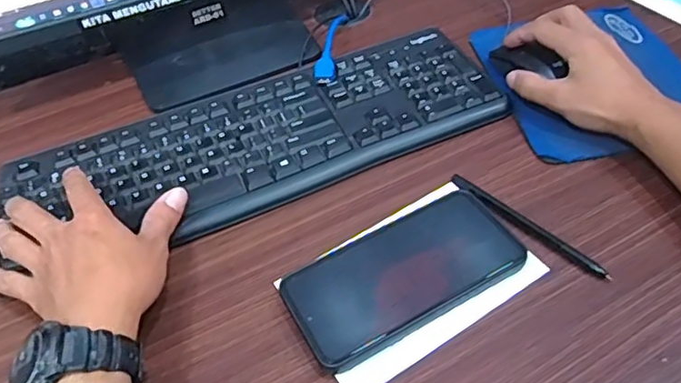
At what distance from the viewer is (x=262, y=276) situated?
42.9 centimetres

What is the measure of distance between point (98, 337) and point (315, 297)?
13.5 centimetres

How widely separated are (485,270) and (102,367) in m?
0.245

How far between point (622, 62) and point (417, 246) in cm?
22.8

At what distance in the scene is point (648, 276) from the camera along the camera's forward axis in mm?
386

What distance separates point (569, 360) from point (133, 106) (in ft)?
1.537

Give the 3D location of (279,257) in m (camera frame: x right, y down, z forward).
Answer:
(-0.046, 0.050, 0.439)

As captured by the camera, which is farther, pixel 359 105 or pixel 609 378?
pixel 359 105

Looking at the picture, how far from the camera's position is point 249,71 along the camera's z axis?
0.604 meters

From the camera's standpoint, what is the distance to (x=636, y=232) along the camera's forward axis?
0.412m

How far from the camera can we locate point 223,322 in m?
0.407

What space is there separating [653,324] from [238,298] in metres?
0.277

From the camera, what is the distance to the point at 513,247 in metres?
0.406

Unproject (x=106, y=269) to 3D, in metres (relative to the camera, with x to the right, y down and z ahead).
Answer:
(-0.146, 0.049, 0.369)

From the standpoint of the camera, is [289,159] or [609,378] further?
[289,159]

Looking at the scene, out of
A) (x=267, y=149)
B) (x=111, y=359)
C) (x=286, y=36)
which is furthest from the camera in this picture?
(x=286, y=36)

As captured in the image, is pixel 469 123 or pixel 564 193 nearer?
pixel 564 193

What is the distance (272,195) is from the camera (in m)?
0.474

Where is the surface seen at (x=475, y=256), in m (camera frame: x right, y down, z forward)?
(0.095, 0.045, 0.407)

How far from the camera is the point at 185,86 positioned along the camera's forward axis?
1.969ft

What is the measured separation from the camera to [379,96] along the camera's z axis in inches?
20.81

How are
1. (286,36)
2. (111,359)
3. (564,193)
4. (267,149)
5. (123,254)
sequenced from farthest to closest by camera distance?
1. (286,36)
2. (267,149)
3. (564,193)
4. (123,254)
5. (111,359)

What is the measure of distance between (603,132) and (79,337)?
15.97 inches
